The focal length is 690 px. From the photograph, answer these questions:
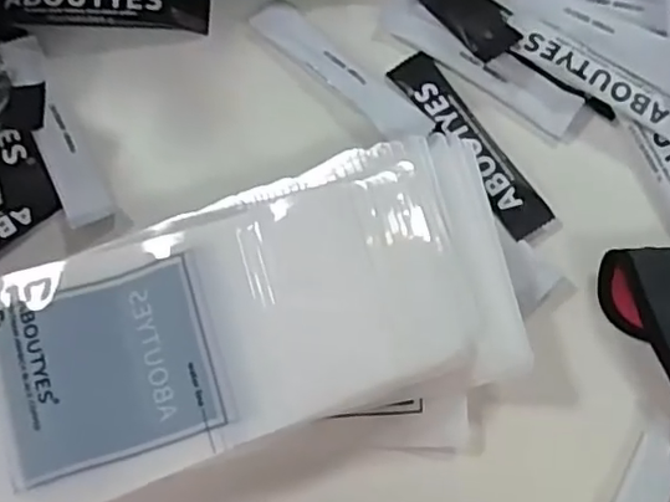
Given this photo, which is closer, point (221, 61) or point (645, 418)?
point (645, 418)

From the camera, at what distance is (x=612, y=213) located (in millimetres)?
350

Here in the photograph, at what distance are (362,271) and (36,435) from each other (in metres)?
0.167

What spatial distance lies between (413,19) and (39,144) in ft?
0.699

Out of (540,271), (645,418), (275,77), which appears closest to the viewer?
(645,418)

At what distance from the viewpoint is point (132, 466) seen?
328 mm

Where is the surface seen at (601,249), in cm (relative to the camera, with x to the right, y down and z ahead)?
(13.9, -0.1, 34.5)

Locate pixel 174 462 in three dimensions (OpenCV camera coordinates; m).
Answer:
(-0.072, 0.099, 0.325)

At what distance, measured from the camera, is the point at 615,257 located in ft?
1.091

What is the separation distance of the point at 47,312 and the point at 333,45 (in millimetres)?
203

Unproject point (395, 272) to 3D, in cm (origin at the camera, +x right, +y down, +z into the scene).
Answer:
(3.1, 1.2, 32.9)

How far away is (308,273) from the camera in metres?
0.332

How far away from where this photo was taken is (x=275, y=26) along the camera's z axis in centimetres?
41.8

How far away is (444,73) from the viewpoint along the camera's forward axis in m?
0.389

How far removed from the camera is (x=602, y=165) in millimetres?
360

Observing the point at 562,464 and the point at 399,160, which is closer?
the point at 562,464

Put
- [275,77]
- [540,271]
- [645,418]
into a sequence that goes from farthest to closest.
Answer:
1. [275,77]
2. [540,271]
3. [645,418]

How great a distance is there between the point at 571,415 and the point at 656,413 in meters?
0.042

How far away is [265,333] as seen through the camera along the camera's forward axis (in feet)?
1.077

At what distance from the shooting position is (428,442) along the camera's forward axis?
335 millimetres

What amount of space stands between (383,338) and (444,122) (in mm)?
126

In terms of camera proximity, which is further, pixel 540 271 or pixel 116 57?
pixel 116 57

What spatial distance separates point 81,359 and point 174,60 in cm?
17.4
